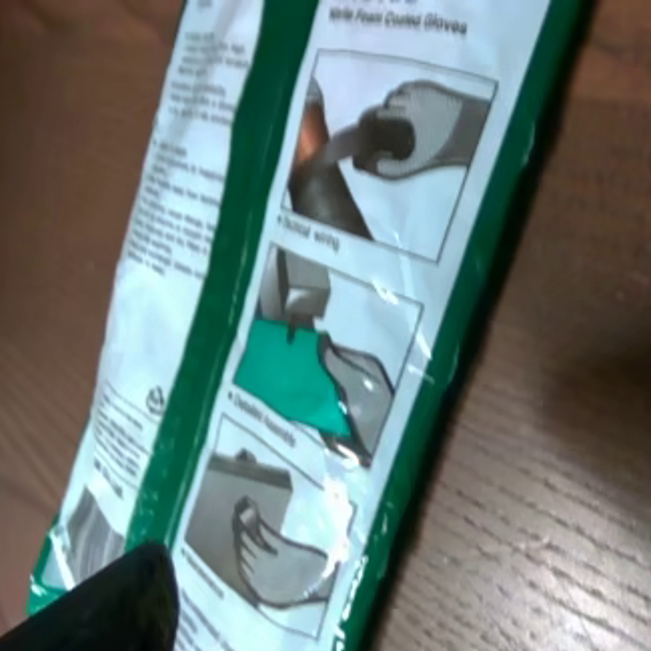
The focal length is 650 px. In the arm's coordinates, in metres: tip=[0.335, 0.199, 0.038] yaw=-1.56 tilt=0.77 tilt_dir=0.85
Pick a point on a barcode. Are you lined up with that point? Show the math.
Barcode: at (97, 541)
Spot straight below the gripper: (547, 537)
Gap right in the picture: about -0.148 m
Gap up in the picture: about -0.019 m
Picture right, in the arm's axes = (cos(yaw), sin(yaw)) = (cos(-1.56), sin(-1.56)) = (0.011, -1.000)
Picture up, in the arm's axes = (-sin(yaw), cos(yaw)) = (1.000, 0.011)
Move = gap right * picture right + gap up * picture up = -0.148 * (0.011, -1.000) + (-0.019) * (1.000, 0.011) = (-0.021, 0.148) m
New position = tip + move = (0.335, 0.199) + (-0.021, 0.148) = (0.314, 0.347) m
Length of the move = sqrt((-0.021)^2 + 0.148^2) = 0.149 m
Lined up (within 0.02 m)? 0.149 >= 0.02, so no
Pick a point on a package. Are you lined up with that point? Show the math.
Package: at (341, 149)
Spot straight below the gripper: (547, 537)
Gap right in the picture: about -0.043 m
Gap up in the picture: about 0.085 m
Picture right, in the arm's axes = (cos(yaw), sin(yaw)) = (cos(-1.56), sin(-1.56)) = (0.011, -1.000)
Picture up, in the arm's axes = (-sin(yaw), cos(yaw)) = (1.000, 0.011)
Move = gap right * picture right + gap up * picture up = -0.043 * (0.011, -1.000) + 0.085 * (1.000, 0.011) = (0.085, 0.044) m
New position = tip + move = (0.335, 0.199) + (0.085, 0.044) = (0.420, 0.243) m
Length of the move = sqrt(0.085^2 + 0.044^2) = 0.096 m
Lined up (within 0.02 m)? 0.096 >= 0.02, so no
